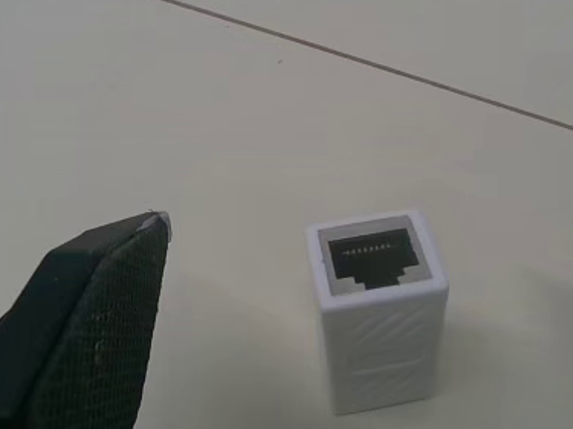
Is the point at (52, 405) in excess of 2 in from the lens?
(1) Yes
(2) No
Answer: 1
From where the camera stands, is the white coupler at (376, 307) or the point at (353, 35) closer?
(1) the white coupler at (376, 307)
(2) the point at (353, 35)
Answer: 1
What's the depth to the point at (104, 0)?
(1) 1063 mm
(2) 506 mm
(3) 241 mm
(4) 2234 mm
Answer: 3
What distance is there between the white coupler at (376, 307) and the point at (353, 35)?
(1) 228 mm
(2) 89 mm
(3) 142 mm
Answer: 3
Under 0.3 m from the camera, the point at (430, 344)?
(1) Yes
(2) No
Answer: 1
